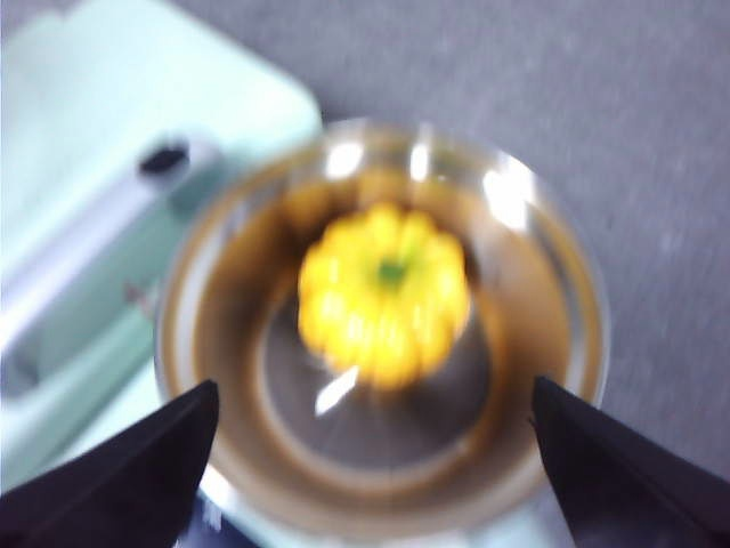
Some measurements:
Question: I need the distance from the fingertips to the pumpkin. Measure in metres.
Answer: Roughly 0.099 meters.

